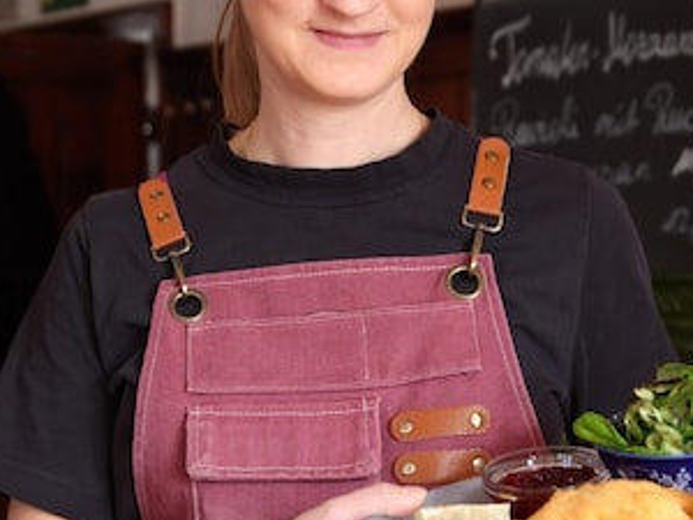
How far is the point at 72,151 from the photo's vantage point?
236 inches

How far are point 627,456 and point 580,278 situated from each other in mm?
205

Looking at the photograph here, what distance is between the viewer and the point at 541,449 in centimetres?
132

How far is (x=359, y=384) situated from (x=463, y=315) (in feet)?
0.36

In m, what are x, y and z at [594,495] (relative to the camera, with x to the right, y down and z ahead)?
(0.17, 0.17, 1.15)

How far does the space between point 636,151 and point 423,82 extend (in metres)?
1.46

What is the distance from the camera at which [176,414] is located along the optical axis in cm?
147

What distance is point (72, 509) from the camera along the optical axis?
146 cm

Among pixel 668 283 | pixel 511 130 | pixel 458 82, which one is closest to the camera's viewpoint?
pixel 668 283

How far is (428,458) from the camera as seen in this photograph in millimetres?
1426

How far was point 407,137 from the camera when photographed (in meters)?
1.50

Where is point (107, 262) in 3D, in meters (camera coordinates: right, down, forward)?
(-0.22, 0.00, 1.49)

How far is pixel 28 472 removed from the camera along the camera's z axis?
145cm

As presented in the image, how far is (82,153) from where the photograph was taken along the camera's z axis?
600cm

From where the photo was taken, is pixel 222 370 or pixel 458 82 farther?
pixel 458 82

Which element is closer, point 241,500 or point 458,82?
point 241,500

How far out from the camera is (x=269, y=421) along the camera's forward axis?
57.2 inches

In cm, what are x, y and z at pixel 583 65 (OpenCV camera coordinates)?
(48, -40, 333)

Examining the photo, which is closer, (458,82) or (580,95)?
(580,95)

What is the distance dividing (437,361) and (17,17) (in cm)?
528

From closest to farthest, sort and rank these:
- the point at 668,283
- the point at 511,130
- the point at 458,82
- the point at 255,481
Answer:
the point at 255,481
the point at 668,283
the point at 511,130
the point at 458,82

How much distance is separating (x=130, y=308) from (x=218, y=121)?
0.86ft

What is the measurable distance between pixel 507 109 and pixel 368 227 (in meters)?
2.09
